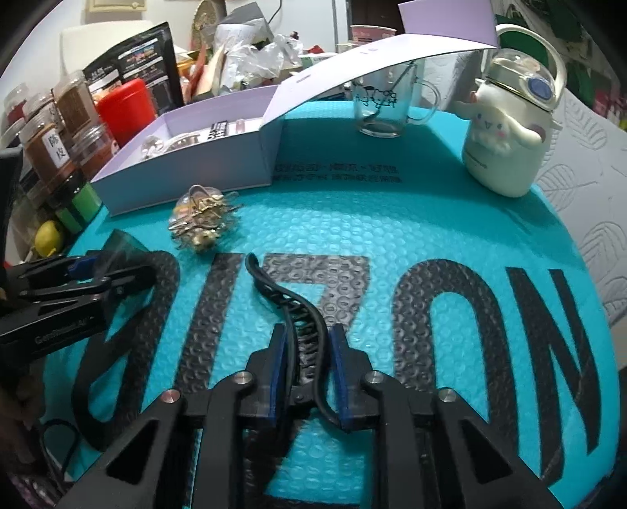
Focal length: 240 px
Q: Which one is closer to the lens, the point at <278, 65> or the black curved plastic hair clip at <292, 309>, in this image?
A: The black curved plastic hair clip at <292, 309>.
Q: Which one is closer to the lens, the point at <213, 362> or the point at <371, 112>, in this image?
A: The point at <213, 362>.
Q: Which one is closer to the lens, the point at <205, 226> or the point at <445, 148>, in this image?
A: The point at <205, 226>.
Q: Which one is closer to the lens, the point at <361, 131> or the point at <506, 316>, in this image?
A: The point at <506, 316>.
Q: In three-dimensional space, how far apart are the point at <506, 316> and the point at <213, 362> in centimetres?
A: 18.9 centimetres.
